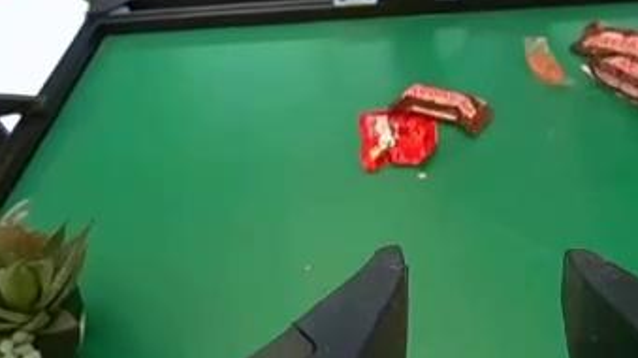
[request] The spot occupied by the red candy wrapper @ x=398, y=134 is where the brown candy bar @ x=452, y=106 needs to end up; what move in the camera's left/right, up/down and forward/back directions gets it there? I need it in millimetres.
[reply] left 49 millimetres; down 26 millimetres; back 9 millimetres
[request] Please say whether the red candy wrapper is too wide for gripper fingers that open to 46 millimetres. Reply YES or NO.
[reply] YES
